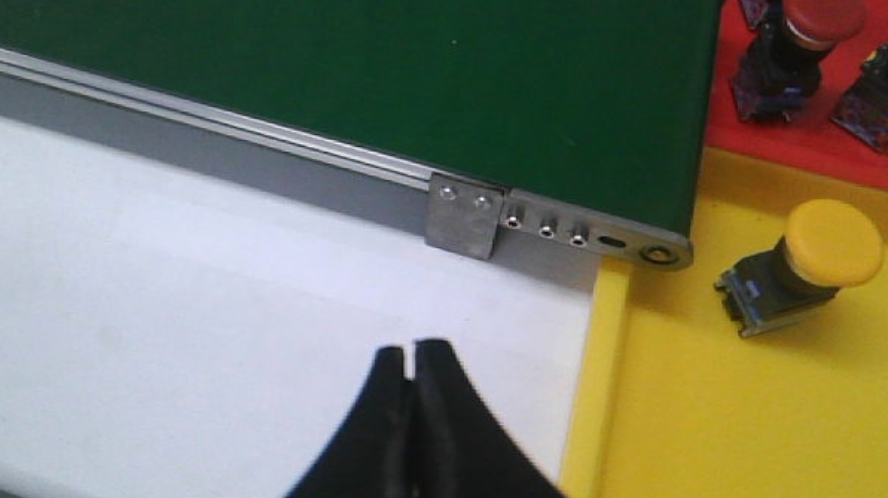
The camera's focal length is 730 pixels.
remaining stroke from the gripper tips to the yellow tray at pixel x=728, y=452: 170 mm
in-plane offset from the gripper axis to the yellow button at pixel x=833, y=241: 165 mm to the right, then 47 mm down
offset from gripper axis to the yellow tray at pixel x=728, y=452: 138 mm to the right, then 148 mm down
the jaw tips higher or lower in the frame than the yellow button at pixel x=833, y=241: lower
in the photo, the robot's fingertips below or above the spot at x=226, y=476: above
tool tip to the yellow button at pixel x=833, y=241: 244 mm
